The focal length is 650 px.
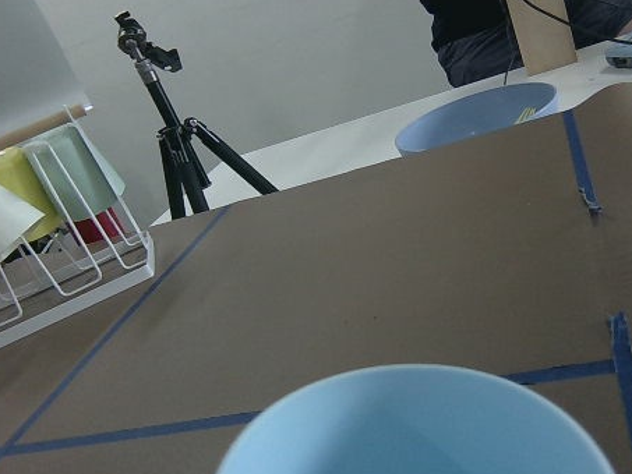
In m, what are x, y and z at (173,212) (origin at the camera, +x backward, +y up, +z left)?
(-1.044, 0.038, 0.223)

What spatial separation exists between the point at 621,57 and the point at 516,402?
99.3cm

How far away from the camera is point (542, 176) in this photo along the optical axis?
0.517 m

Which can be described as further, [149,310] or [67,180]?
[67,180]

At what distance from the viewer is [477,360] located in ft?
1.116

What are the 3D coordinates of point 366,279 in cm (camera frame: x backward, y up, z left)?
(-47.4, -3.1, -3.7)

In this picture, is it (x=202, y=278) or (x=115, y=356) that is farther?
(x=202, y=278)

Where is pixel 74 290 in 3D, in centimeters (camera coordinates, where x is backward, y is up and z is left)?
(-68.0, -5.5, 24.5)

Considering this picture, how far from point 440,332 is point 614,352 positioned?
0.334 feet

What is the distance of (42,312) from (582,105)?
567 millimetres

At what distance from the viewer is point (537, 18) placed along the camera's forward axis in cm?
113.0

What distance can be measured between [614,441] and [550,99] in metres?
0.561

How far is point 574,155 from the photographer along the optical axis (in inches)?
20.82

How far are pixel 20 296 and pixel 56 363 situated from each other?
209mm

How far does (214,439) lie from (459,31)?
4.589 ft

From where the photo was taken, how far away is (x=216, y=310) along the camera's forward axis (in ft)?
1.734

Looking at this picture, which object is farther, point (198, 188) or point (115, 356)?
point (198, 188)

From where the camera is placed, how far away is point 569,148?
21.46 inches

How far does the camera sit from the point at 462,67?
1560mm

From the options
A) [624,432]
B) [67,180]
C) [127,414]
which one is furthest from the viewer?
[67,180]

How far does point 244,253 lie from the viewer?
623mm

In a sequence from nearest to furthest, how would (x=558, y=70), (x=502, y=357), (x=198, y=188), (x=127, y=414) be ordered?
(x=502, y=357)
(x=127, y=414)
(x=198, y=188)
(x=558, y=70)

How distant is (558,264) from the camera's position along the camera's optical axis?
392mm
